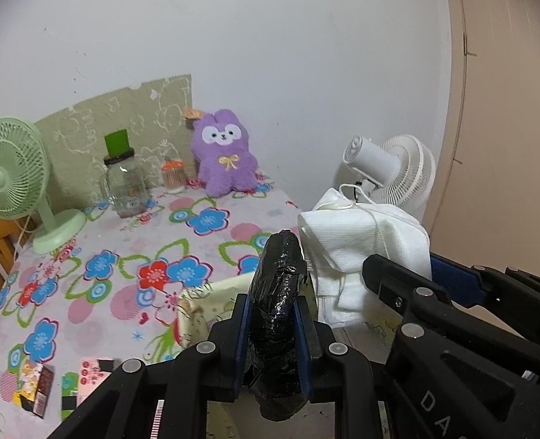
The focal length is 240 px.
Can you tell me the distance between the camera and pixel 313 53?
56.9cm

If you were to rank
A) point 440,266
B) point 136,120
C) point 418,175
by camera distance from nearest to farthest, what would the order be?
1. point 440,266
2. point 136,120
3. point 418,175

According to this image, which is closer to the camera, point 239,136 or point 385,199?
point 239,136

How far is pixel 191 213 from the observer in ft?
1.547

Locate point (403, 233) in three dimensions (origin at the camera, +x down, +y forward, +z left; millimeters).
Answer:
(6, 106, -65)

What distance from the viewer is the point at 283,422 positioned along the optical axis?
157mm

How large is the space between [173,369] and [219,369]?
0.015 metres

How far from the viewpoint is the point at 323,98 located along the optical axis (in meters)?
0.653

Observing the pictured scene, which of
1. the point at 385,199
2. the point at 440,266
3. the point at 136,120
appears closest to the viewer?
the point at 440,266

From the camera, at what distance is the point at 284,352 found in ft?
0.312

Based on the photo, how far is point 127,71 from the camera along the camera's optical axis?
0.428m

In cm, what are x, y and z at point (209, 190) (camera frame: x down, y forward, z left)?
(-6.4, 51.4, 12.9)

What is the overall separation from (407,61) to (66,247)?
1179 millimetres

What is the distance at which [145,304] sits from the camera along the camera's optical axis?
278 millimetres

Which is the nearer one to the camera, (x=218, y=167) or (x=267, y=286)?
(x=267, y=286)

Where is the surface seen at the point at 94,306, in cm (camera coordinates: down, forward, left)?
(12.0, 26.7, 25.4)

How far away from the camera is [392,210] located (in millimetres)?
116

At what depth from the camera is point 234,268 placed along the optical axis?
1.111ft

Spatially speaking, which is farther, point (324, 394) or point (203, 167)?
point (203, 167)

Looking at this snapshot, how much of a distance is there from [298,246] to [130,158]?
444 millimetres

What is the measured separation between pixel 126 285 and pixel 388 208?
0.347m

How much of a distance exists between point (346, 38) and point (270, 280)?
2.545ft

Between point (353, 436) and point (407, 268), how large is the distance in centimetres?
8.7
